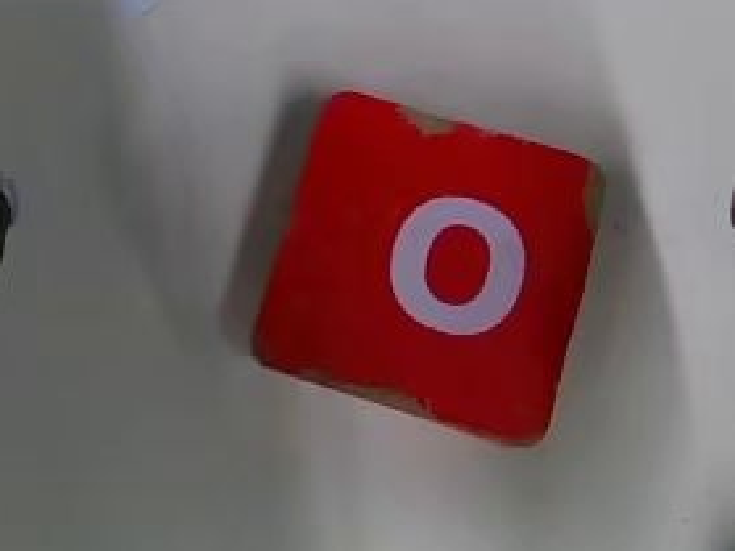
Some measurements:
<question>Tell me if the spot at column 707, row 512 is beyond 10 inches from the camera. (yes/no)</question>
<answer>No.</answer>
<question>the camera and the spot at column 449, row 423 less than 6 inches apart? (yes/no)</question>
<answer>Yes.</answer>
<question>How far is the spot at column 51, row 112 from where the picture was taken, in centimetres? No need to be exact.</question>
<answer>Approx. 12 centimetres.</answer>
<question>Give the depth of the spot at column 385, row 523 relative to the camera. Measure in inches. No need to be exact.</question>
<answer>Approx. 5 inches.</answer>
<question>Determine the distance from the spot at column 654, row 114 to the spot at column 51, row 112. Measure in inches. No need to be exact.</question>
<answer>Approx. 3 inches.</answer>
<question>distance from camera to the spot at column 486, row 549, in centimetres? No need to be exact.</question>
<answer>Approx. 12 centimetres.</answer>
